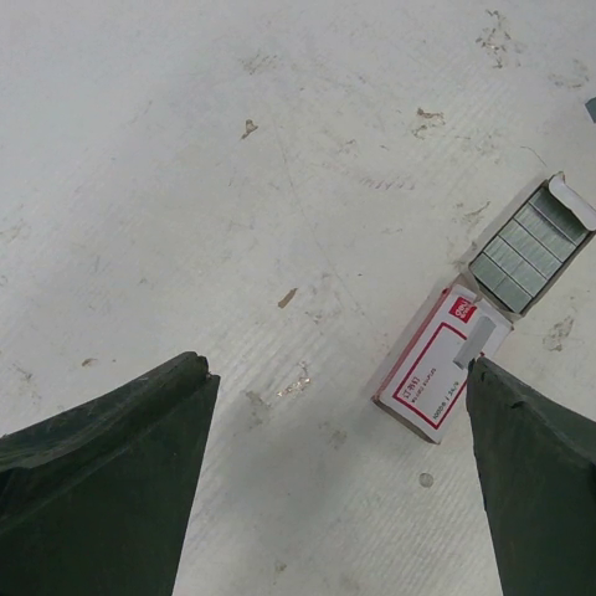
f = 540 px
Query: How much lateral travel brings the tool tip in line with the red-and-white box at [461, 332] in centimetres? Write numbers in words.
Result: Right: five centimetres.
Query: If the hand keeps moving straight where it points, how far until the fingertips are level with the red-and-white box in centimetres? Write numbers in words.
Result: Seven centimetres.
